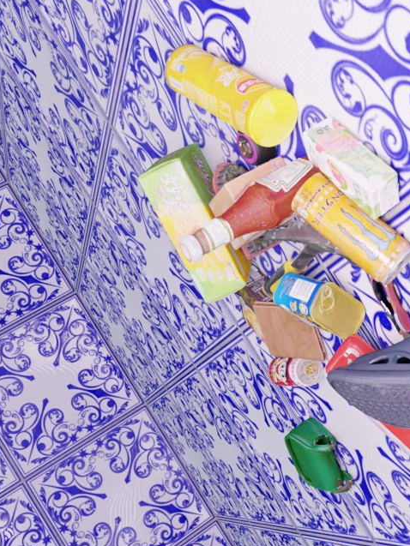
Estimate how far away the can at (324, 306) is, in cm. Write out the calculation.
Endpoints: (277, 280), (360, 326)
Real size ~ 13.0 cm
Size in pixels = sqrt((360 - 277)**2 + (326 - 280)**2) = 95 px
Focal length ~ 790 px
Depth = focal length * real size / size in pixels = 790 * 13.0 / 95 = 108.1 cm
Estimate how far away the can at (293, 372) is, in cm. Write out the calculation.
Endpoints: (268, 370), (325, 374)
Real size ~ 9.9 cm
Size in pixels = sqrt((325 - 268)**2 + (374 - 370)**2) = 57 px
Depth = focal length * real size / size in pixels = 790 * 9.9 / 57 = 137.2 cm
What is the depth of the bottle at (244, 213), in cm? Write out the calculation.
Endpoints: (183, 258), (318, 169)
Real size ~ 19.5 cm
Size in pixels = sqrt((318 - 183)**2 + (258 - 169)**2) = 162 px
Depth = focal length * real size / size in pixels = 790 * 19.5 / 162 = 95.1 cm
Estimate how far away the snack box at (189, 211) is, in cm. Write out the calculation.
Endpoints: (165, 155), (237, 292)
Real size ~ 23.0 cm
Size in pixels = sqrt((237 - 165)**2 + (292 - 155)**2) = 155 px
Depth = focal length * real size / size in pixels = 790 * 23.0 / 155 = 117.2 cm
